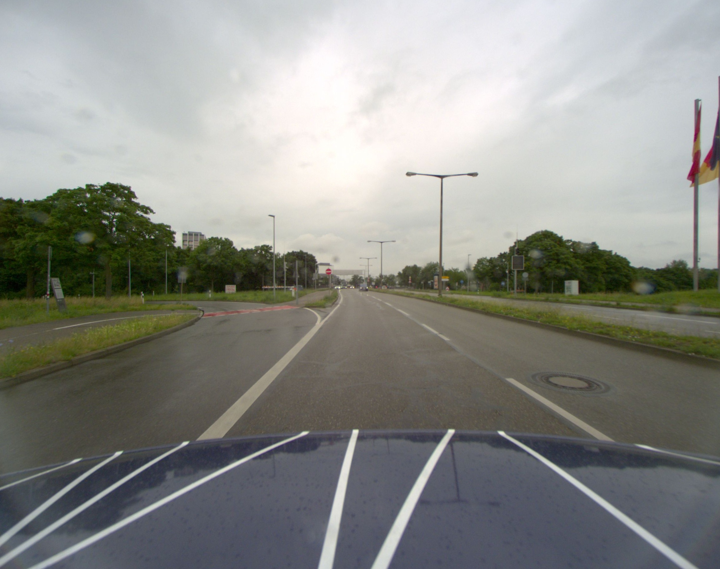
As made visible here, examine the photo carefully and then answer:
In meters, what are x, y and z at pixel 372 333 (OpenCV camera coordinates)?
(0.40, 1.57, 9.01)

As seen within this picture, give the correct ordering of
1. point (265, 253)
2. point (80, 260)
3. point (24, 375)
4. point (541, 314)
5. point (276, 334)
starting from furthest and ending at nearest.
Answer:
point (265, 253), point (80, 260), point (541, 314), point (276, 334), point (24, 375)

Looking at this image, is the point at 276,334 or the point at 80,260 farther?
the point at 80,260

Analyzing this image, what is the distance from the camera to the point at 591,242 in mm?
58112

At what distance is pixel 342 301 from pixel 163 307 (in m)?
14.3

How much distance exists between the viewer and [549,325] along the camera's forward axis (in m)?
8.82

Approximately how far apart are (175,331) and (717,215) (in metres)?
41.7

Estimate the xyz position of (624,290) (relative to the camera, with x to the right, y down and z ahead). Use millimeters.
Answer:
(2989, 72, 3255)

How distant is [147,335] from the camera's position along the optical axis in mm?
8971

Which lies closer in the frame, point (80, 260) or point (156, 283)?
point (80, 260)

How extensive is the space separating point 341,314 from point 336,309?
2553mm

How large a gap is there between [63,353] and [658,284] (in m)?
10.4

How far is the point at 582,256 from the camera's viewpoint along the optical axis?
57202mm

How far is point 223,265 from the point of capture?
5939 cm

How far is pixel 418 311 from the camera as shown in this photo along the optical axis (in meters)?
15.5

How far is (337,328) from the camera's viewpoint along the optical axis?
10.4m

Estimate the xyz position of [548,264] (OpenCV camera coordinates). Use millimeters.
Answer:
(33697, -3568, 51367)

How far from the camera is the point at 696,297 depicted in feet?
12.2

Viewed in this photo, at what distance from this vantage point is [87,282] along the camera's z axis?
60.6m

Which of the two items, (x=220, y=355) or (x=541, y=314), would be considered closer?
(x=220, y=355)

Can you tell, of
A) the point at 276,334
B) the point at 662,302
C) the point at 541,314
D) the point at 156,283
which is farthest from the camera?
the point at 156,283

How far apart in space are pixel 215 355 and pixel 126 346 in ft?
10.0

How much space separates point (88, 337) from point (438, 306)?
16.5m
